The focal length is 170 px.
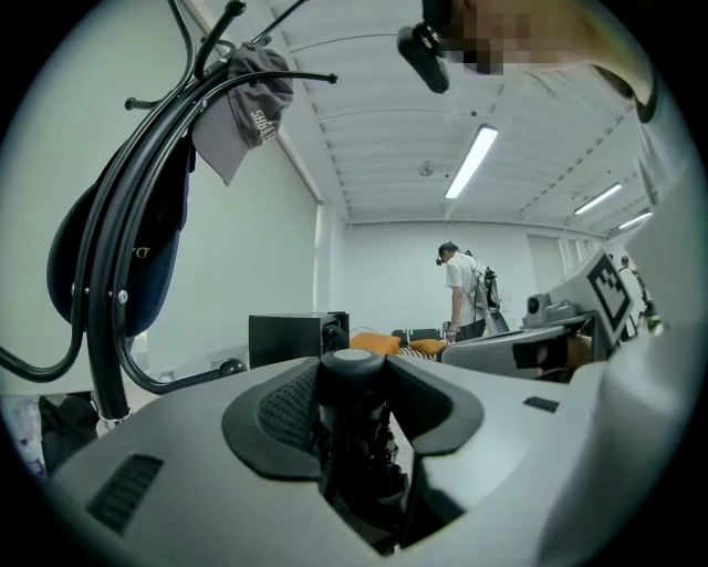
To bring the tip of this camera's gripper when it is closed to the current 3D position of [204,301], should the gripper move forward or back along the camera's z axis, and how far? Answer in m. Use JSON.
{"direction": "forward", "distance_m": 0.551}

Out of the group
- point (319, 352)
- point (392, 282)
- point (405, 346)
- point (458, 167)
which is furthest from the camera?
point (392, 282)

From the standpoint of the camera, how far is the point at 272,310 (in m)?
1.25

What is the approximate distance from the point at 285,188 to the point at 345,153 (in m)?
0.93

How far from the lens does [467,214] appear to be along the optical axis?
109.76 inches

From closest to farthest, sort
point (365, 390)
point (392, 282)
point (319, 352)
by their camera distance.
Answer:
1. point (365, 390)
2. point (319, 352)
3. point (392, 282)

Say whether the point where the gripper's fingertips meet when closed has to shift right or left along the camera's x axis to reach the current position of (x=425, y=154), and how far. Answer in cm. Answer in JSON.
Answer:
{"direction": "right", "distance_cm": 89.9}

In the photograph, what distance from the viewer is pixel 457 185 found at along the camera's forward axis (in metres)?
1.74

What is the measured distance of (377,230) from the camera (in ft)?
10.28

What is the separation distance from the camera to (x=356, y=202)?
2797 mm

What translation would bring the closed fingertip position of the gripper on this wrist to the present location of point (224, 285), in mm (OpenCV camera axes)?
(-716, -18, 684)

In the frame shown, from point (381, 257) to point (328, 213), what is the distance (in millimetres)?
1280

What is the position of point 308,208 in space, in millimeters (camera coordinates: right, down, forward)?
(-542, -869, 1944)

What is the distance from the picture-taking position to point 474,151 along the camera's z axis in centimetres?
117.5

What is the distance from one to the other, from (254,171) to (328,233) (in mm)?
1294

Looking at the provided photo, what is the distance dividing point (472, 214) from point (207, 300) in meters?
4.00

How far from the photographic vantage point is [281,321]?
65.4 cm

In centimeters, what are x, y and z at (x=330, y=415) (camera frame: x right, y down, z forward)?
(-1.5, 9.2, 9.3)

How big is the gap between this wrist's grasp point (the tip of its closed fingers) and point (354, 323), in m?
2.88

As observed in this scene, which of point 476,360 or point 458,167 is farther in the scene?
point 458,167

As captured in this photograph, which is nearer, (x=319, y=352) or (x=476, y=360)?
(x=476, y=360)

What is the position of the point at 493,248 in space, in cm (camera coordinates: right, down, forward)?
(281.1, -60.0, 269.9)

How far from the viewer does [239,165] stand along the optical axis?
21.7cm

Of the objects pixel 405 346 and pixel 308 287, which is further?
pixel 405 346

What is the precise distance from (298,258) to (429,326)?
2.40 m

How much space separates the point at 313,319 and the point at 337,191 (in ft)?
7.56

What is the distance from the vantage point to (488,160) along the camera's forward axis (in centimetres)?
156.1
